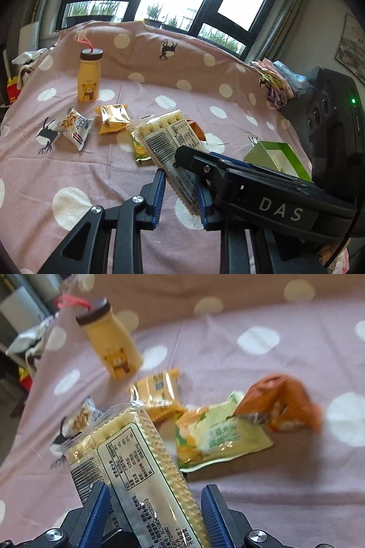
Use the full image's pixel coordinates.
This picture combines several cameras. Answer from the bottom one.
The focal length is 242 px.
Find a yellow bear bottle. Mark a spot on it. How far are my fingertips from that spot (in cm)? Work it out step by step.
Where the fingertips would meet: at (157, 494), depth ~ 12.9 cm
Yellow bear bottle: at (112, 344), depth ~ 37.5 cm
Forward = object depth - fingertip depth = 37.5 - 12.9 = 24.6 cm
Right of the fingertips ~ -7.1 cm
Down from the fingertips ~ -17.3 cm
Distance = sqrt(forward**2 + right**2 + down**2) = sqrt(24.6**2 + (-7.1)**2 + (-17.3)**2) = 30.9 cm
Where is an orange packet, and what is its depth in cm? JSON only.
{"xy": [283, 399], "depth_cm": 19.3}
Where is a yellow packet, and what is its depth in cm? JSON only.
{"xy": [159, 395], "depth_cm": 30.5}
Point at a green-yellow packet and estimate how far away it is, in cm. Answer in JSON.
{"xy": [220, 438], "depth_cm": 23.8}
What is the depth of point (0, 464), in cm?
128.7
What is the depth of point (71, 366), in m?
0.534
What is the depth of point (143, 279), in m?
0.483
